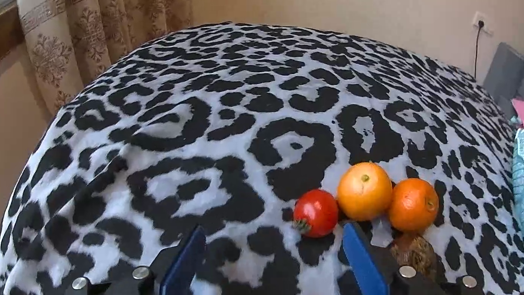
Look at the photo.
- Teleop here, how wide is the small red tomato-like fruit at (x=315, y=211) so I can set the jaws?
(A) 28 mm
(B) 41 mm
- A
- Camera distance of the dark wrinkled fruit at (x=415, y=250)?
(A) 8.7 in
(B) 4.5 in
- B
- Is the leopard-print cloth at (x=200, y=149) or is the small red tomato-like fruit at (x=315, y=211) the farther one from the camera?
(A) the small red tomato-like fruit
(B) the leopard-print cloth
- B
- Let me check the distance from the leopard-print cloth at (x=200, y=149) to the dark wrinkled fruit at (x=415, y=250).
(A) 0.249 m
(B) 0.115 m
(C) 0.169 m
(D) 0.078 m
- C
